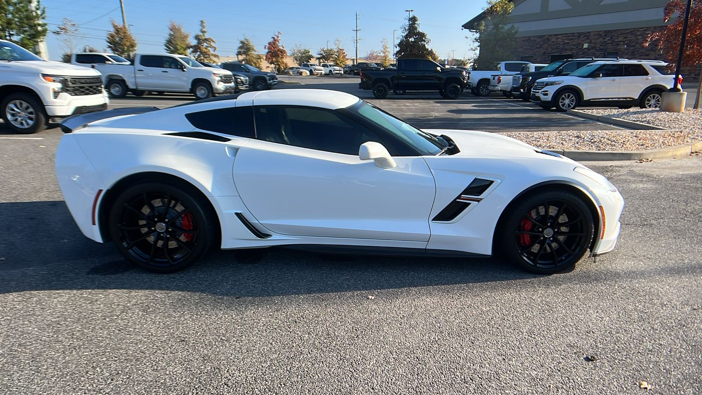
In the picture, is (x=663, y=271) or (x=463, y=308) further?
(x=663, y=271)

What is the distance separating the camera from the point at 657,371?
2.36m

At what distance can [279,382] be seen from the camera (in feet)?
7.39

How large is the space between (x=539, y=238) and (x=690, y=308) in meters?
1.05

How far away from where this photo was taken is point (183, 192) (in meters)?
3.27

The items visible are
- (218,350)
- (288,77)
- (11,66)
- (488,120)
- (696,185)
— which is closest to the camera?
(218,350)

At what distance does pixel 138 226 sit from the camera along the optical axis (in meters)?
3.38

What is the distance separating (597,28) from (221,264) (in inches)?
1464

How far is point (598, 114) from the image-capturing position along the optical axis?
13328 millimetres

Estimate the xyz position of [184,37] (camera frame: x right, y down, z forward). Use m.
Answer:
(-19.80, -18.97, 51.47)

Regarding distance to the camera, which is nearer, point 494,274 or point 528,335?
point 528,335

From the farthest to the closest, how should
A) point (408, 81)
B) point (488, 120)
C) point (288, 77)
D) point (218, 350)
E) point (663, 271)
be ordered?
point (288, 77)
point (408, 81)
point (488, 120)
point (663, 271)
point (218, 350)

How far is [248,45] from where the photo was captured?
202ft

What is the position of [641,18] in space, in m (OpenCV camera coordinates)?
(20.32, -12.53, 30.34)

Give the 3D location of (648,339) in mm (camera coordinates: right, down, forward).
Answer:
(1809, 865, 2637)

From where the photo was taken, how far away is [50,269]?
3453 mm

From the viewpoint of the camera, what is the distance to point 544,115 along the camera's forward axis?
46.2 feet

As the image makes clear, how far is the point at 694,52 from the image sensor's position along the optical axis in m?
12.9

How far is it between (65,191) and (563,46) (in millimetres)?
38608

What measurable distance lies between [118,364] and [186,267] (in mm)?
1113

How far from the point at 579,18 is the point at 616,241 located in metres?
36.2

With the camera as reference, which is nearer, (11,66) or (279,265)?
(279,265)

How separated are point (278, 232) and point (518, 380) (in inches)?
76.3
